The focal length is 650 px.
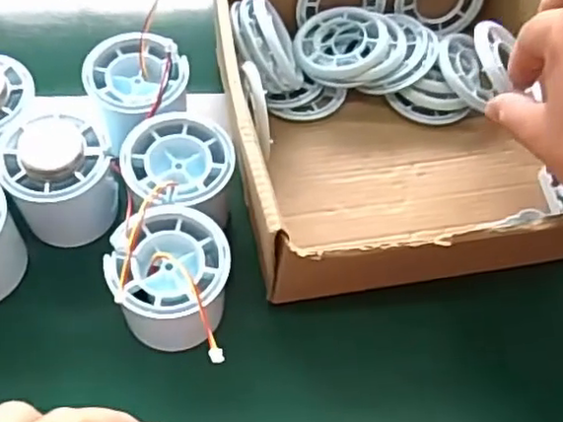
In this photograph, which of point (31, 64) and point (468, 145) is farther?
point (31, 64)

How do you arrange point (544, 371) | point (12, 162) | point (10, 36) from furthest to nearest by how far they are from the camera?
point (10, 36)
point (544, 371)
point (12, 162)

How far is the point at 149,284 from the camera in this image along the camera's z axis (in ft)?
0.96

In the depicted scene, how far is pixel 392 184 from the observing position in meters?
0.38

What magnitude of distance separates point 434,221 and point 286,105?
11.2 cm

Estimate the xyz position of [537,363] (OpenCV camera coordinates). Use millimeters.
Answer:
(148, 88, 382)

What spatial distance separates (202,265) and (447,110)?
194 millimetres

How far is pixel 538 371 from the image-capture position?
0.38 meters

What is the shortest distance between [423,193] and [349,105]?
0.244 feet

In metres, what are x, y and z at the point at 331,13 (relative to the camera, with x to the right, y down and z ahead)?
(0.032, -0.124, 0.410)

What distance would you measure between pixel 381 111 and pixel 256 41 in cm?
9.4

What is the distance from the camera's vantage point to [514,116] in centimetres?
31.4

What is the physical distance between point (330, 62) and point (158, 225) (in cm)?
15.7

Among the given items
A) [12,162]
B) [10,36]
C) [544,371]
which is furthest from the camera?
[10,36]

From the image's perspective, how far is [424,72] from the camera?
394 millimetres

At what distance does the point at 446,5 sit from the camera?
43.4cm

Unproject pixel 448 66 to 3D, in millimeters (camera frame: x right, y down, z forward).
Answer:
(101, -87, 398)

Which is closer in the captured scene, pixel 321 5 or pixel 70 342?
pixel 70 342

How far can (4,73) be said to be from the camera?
1.098 ft

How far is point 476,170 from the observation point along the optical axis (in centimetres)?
38.6

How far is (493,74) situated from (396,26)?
8.6cm

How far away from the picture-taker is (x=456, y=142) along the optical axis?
0.40m
